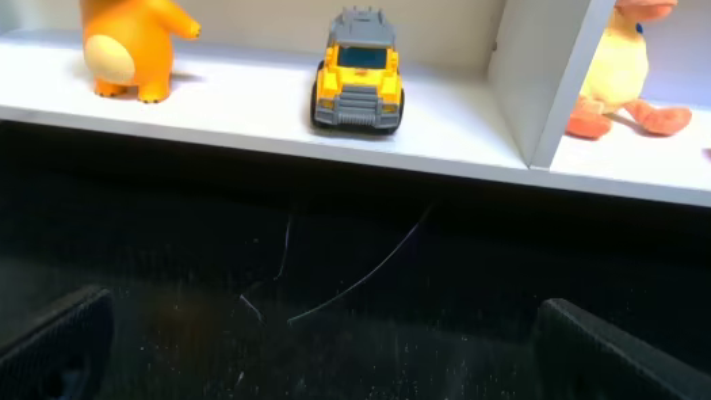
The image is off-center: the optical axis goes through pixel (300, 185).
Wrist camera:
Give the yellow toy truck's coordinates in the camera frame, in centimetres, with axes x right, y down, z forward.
3.6, -5.6, 28.4

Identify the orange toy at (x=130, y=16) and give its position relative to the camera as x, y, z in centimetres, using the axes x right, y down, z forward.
-12.0, -11.9, 30.8

